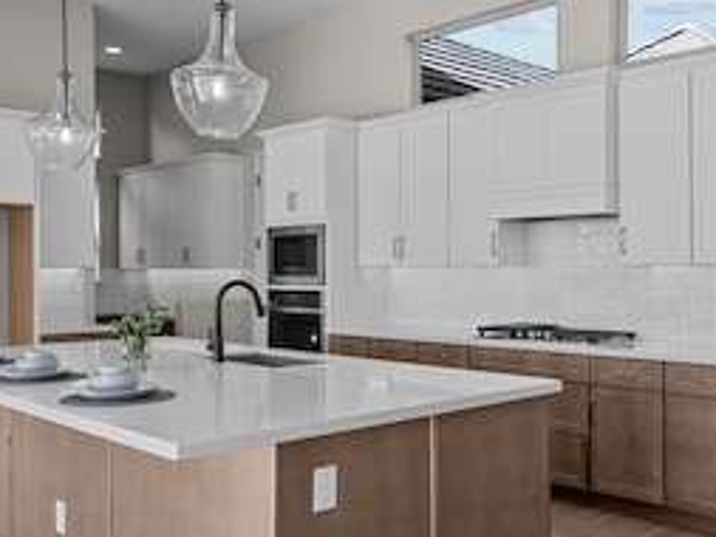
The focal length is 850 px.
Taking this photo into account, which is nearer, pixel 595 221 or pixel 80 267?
pixel 595 221

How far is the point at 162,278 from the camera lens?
885 cm

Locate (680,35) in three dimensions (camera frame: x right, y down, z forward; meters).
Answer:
(1.83, -1.32, 4.66)

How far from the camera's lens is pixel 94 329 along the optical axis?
22.7 ft

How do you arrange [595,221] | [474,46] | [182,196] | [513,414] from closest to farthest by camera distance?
[513,414]
[595,221]
[474,46]
[182,196]

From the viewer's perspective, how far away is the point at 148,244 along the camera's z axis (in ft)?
28.4

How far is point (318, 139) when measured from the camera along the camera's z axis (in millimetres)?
6353

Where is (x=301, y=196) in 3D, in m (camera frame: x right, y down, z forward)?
(-0.39, -0.54, 6.50)

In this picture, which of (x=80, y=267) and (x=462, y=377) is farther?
(x=80, y=267)

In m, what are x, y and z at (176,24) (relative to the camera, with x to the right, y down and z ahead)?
(-1.47, -2.04, 7.41)

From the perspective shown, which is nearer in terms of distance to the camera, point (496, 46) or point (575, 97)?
point (575, 97)

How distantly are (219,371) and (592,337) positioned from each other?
2.23m

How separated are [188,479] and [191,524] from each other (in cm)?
13

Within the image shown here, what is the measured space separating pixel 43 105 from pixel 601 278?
170 inches

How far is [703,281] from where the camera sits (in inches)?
179

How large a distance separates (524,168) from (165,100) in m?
5.06

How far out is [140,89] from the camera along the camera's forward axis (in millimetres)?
9267

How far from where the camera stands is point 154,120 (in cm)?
916

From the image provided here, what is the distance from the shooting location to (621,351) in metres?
4.18

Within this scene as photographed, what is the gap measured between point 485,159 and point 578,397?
1.72m

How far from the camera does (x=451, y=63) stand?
242 inches

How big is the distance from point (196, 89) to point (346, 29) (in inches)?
151

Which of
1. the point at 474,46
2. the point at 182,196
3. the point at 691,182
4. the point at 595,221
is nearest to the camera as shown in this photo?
the point at 691,182
